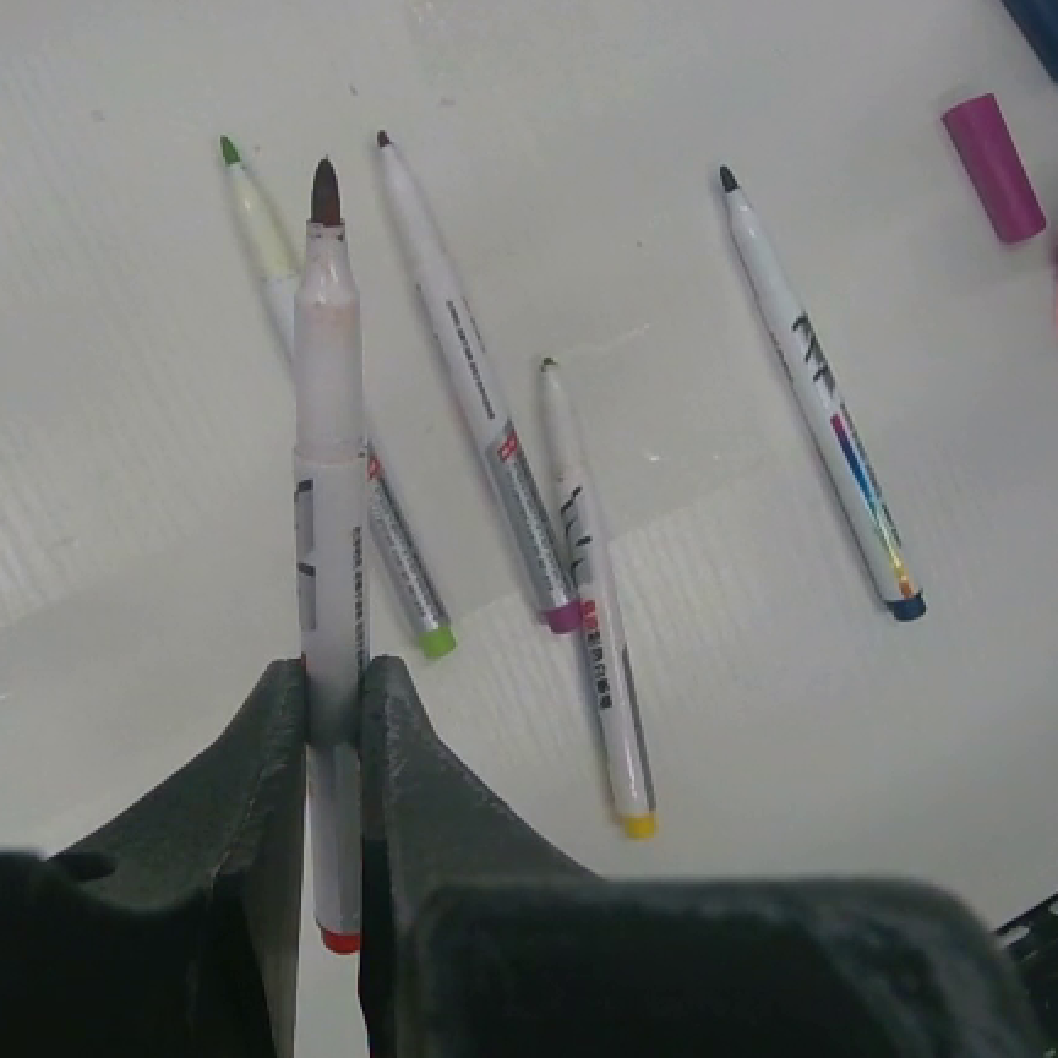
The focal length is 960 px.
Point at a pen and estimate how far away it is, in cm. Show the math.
Position in the image: (838, 446)
Endpoints: (722, 168), (912, 619)
Span in pixels = sqrt((912 - 722)^2 + (619 - 168)^2) = 489 px
Actual span ≈ 13.4 cm
Distance from the camera = focal length * actual span / span in pixels = 960 * 13.4 / 489 = 26.3 cm
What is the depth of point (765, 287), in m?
0.25
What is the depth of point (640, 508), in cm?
25.4
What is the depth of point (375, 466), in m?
0.23
